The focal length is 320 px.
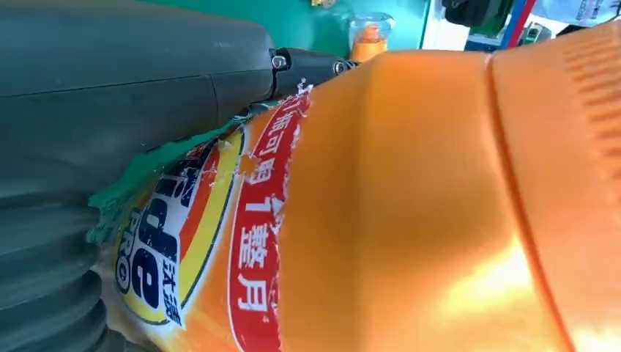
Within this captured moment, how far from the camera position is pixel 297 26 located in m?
0.33

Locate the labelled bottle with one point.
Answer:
(410, 206)

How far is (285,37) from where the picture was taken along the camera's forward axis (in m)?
0.32

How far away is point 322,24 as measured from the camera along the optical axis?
368 millimetres
